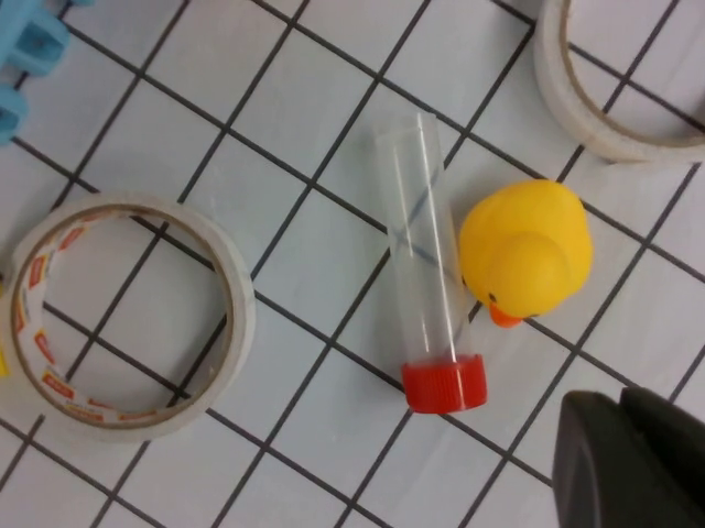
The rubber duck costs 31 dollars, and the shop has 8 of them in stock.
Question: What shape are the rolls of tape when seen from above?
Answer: Round rings

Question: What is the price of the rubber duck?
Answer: 31 dollars

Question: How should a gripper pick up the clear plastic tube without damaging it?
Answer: Grip it gently around the middle so the thin plastic isn't crushed.

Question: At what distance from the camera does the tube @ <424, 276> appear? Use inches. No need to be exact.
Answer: roughly 9 inches

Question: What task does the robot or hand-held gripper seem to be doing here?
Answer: It seems to be picking up or sorting small objects scattered on a tiled surface.

